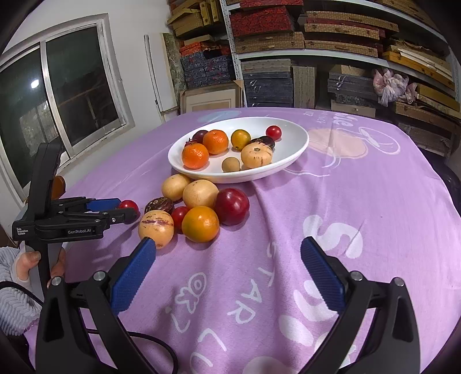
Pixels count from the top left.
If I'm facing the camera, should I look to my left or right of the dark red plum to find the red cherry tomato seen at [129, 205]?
Right.
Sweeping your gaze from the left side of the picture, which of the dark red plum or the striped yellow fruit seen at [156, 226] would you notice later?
The dark red plum.
